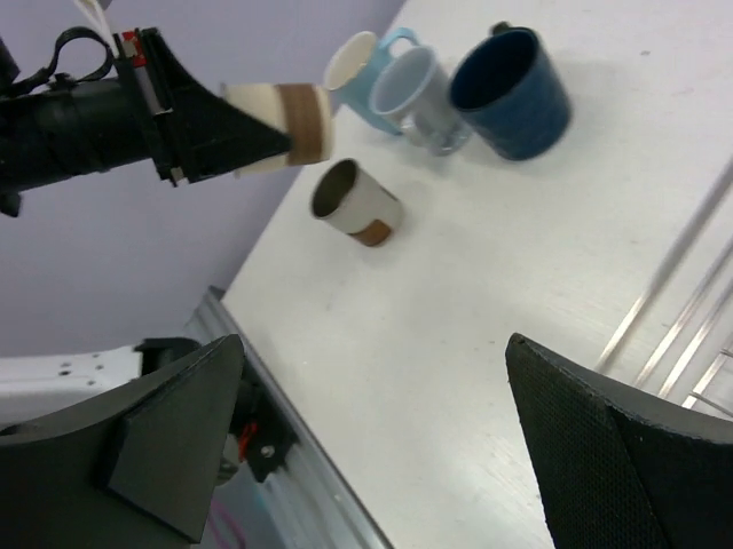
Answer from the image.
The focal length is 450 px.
Operator: If the image were rotated by 180 degrees, would the tan cup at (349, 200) lie to the left or right of the navy mug?
Robot: Right.
Operator: Taking horizontal pixel position as a number rising toward the right, does the tan cup score lower than the navy mug?
Robot: Yes.
Operator: Scanning the photo bottom row first and moving up, which gets encountered later, the navy mug or the tan cup?
Robot: The navy mug.
